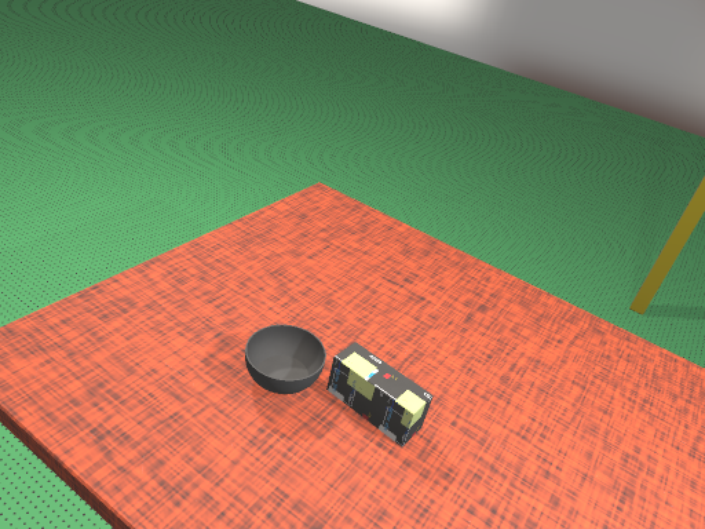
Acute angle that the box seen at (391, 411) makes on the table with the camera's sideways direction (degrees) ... 39
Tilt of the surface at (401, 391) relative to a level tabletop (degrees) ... 0
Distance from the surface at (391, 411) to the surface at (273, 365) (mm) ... 151
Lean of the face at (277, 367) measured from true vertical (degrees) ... 90
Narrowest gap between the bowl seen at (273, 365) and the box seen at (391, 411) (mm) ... 8
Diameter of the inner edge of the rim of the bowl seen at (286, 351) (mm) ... 86
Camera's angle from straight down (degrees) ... 57
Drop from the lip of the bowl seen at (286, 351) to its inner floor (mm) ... 35
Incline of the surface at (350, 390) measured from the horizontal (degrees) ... 90
